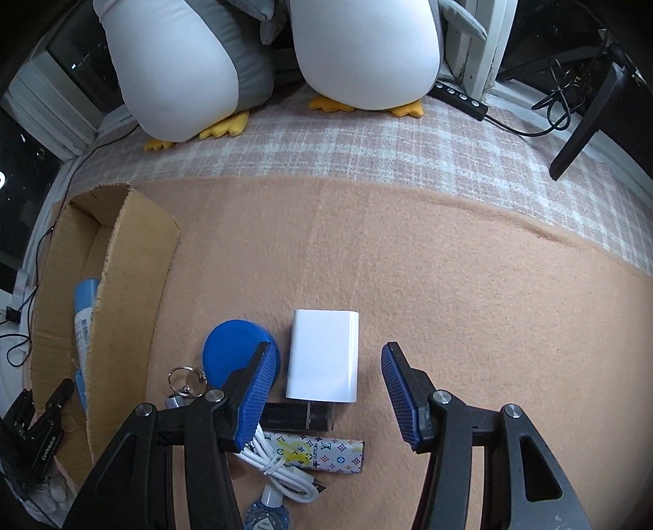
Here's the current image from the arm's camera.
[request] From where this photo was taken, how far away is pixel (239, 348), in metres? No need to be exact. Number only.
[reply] 0.14
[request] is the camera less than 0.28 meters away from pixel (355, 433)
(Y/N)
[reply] Y
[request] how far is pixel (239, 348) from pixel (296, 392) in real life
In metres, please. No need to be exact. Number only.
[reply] 0.05
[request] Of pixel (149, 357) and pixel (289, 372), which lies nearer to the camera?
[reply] pixel (289, 372)
